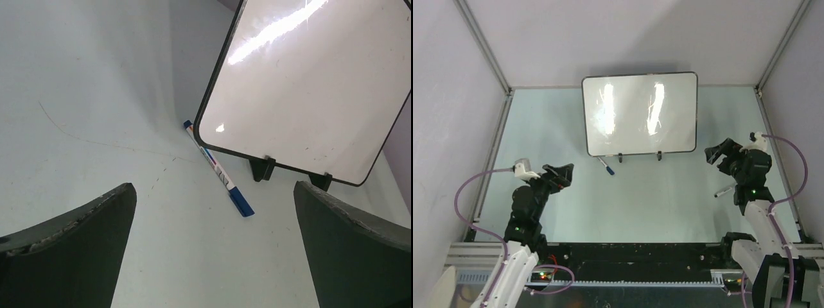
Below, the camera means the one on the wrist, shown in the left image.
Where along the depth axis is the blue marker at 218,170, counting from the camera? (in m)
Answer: approx. 0.346 m
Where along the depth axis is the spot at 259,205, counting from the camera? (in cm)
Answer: approx. 36.7 cm
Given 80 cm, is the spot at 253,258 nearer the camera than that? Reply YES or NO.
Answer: YES
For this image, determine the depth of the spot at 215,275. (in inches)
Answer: approx. 11.0 in
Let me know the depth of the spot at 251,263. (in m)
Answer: approx. 0.315 m
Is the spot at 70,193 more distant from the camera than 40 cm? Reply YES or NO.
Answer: NO
